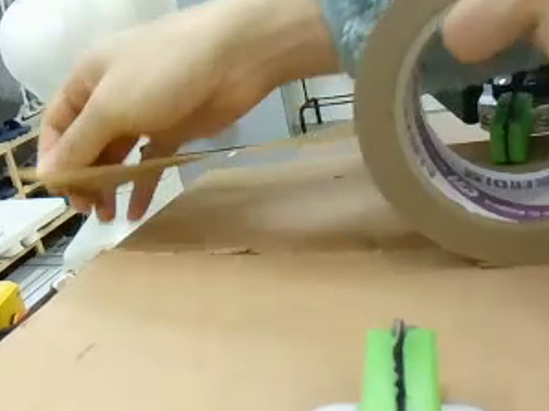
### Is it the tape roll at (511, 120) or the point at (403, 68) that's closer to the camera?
The point at (403, 68).

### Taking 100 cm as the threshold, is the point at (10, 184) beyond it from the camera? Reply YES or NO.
YES.

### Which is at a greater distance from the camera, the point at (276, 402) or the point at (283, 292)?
The point at (283, 292).

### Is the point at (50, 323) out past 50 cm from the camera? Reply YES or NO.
NO.

